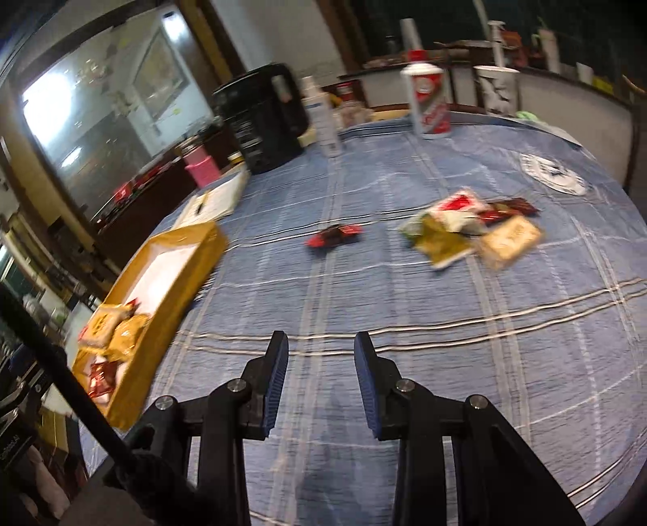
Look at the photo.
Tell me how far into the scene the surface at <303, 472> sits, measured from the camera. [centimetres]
12.5 cm
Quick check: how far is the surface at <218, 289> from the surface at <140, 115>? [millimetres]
1601 mm
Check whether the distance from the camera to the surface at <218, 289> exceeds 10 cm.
Yep
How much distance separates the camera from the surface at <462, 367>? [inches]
5.5 in
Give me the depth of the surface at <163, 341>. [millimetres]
236 mm
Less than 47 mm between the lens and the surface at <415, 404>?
Nope
